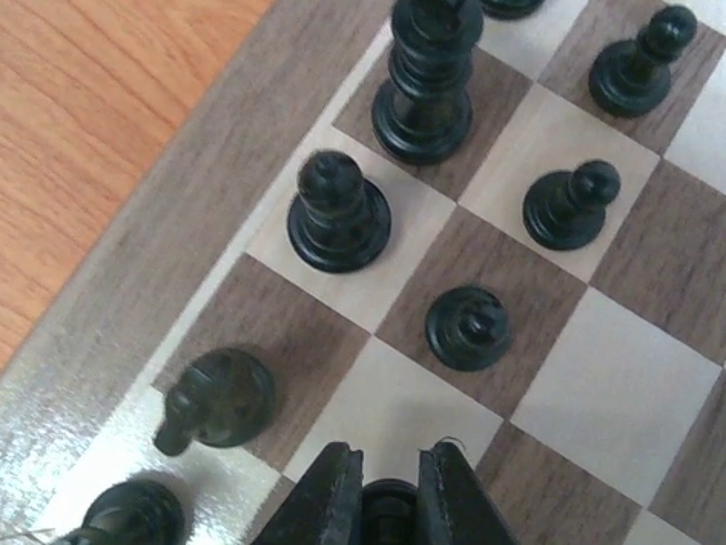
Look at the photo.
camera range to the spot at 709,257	11.5 centimetres
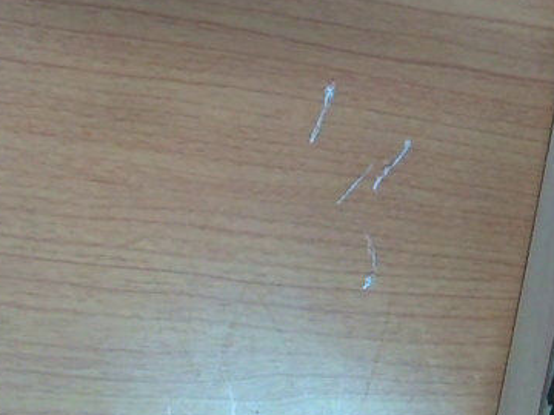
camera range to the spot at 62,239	18.8 centimetres
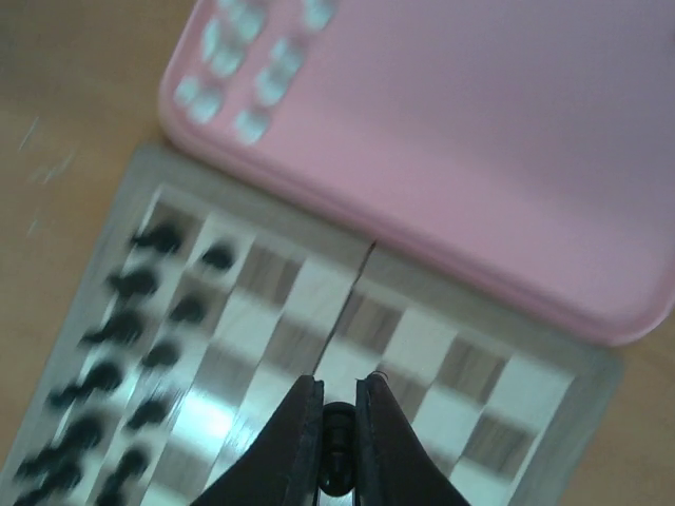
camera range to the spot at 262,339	22.4 centimetres
